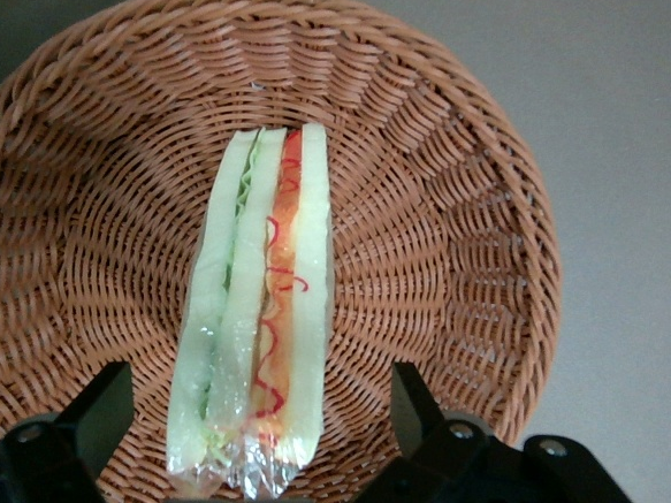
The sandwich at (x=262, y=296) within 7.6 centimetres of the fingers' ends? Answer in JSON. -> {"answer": true}
